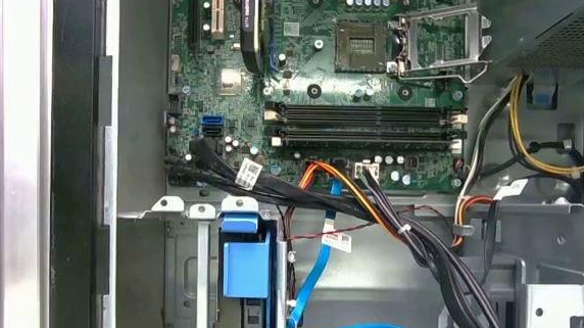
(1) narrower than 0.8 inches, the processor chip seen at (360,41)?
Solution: no
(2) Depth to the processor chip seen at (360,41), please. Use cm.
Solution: 33.2 centimeters
